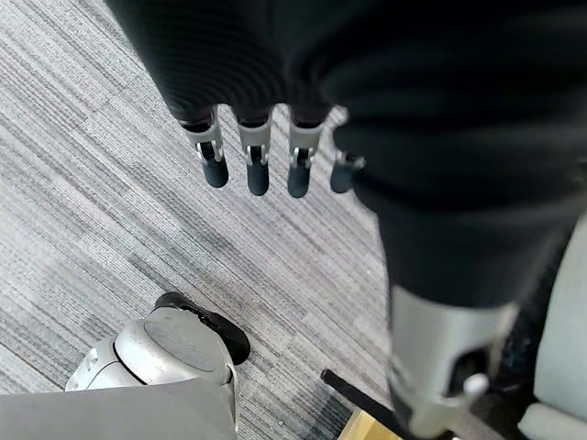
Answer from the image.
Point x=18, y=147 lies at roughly 0.422 meters from the camera.
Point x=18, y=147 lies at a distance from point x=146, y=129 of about 0.180 meters.
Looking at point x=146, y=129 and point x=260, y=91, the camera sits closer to point x=260, y=91.
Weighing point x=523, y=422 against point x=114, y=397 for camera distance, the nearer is point x=114, y=397.
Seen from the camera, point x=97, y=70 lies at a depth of 0.455 meters.
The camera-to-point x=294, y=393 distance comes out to 0.497 meters.
